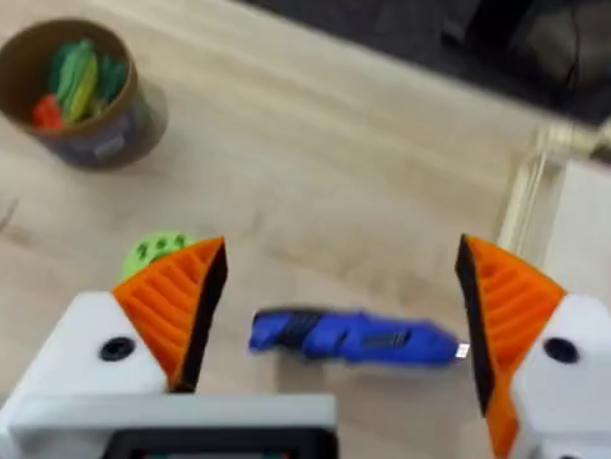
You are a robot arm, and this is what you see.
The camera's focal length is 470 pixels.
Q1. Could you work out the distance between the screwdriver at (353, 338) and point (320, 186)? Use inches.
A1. 7.3 in

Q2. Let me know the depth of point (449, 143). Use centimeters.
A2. 56.6 cm

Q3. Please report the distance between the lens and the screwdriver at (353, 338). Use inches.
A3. 17.6 in

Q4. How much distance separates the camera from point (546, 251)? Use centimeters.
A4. 46.5 cm

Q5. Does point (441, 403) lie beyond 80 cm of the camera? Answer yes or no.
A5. no

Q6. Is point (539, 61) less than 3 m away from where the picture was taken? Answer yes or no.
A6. yes

